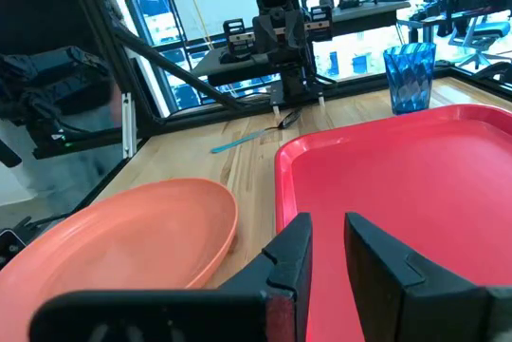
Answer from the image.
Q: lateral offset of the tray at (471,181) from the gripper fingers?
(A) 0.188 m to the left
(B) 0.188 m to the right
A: B
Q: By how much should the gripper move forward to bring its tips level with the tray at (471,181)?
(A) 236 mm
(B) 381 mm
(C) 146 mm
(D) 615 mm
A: A
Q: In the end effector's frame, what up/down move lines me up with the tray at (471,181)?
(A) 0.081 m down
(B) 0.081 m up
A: A
